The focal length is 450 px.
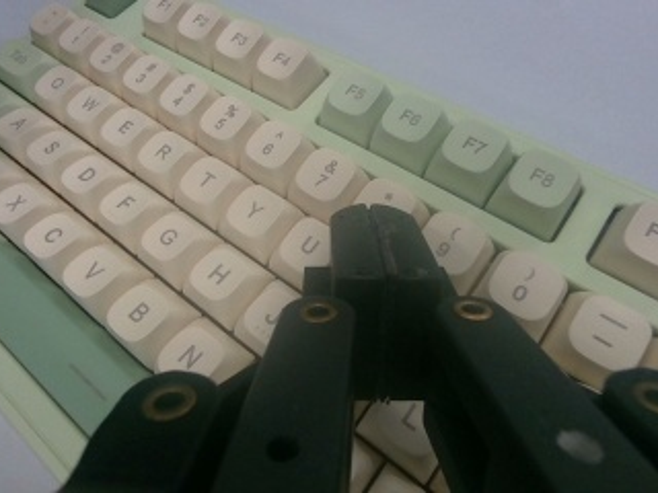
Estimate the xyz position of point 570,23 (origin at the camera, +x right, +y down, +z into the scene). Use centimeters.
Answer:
(10.5, -9.7, 19.2)

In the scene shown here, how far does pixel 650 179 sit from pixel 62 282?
18.3 centimetres

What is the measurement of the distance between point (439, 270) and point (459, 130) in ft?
0.17

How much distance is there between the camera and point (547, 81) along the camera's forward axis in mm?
175

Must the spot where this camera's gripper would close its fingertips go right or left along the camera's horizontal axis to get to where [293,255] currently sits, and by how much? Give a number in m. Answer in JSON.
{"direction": "left", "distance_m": 0.019}

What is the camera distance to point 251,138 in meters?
0.13

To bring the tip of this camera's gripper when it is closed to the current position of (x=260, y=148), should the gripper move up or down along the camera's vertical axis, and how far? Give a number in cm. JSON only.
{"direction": "up", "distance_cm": 3.4}

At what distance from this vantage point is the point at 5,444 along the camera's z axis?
12.3 centimetres

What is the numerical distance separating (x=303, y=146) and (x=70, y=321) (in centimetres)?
7.4

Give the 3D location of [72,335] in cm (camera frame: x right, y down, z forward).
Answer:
(-6.2, 2.2, 10.8)

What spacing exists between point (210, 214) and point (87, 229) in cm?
3.5

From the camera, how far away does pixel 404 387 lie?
0.08 m

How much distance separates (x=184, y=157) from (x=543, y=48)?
0.15 meters

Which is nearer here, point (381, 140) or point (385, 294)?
point (385, 294)

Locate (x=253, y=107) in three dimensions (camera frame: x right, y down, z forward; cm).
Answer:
(-2.3, -4.4, 14.1)

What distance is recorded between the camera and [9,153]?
0.14m

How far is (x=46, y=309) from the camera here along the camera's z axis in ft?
0.37

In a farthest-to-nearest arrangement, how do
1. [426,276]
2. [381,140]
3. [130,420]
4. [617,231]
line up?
1. [381,140]
2. [617,231]
3. [426,276]
4. [130,420]

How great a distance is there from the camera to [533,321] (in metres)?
0.09

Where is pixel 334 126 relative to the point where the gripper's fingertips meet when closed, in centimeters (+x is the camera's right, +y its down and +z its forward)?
(-0.9, -4.2, 1.9)

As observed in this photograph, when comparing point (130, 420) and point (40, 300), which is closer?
point (130, 420)

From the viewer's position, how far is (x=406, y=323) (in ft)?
0.25

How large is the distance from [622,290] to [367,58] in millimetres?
139

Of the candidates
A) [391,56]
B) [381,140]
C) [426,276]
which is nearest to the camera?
[426,276]

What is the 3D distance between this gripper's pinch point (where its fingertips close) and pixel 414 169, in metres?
0.03

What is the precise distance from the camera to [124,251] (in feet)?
0.40

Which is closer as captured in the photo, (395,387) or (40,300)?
(395,387)
